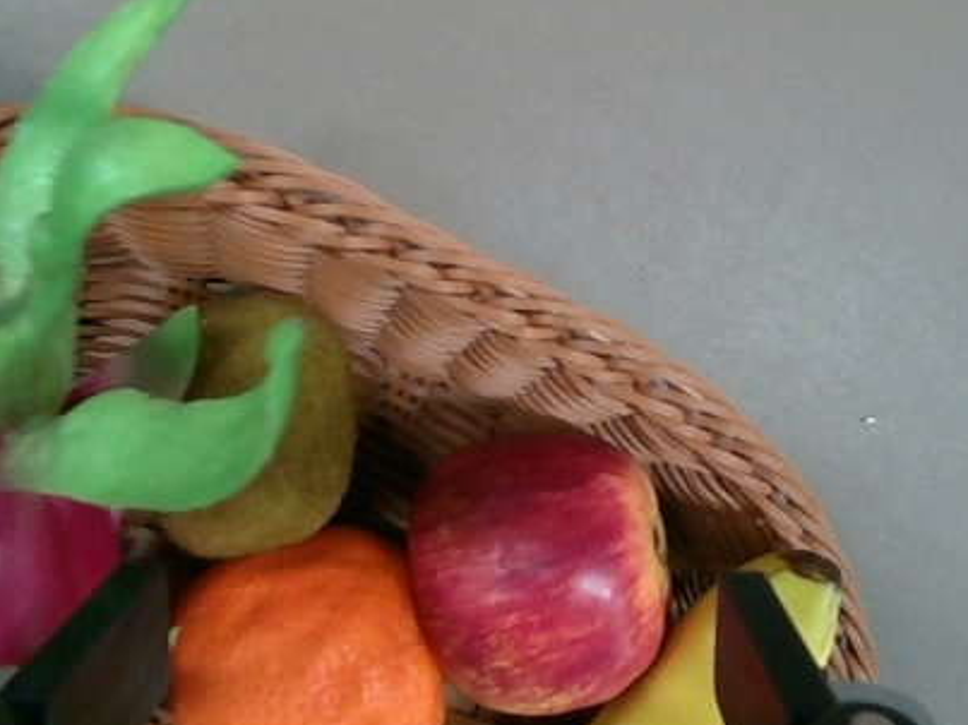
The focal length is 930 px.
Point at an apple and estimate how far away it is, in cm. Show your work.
Position in the image: (539, 574)
Edge pixels: (522, 434), (557, 711)
Apparent size = √((557 − 522)² + (711 − 434)²) = 279 px
Real size ≈ 6.6 cm
Depth = focal length × real size ÷ apparent size = 930 × 6.6 ÷ 279 = 22.0 cm
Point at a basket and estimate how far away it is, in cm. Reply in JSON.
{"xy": [471, 351], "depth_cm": 24.9}
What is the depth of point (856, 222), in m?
0.313
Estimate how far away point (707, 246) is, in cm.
30.7
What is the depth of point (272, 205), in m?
0.214
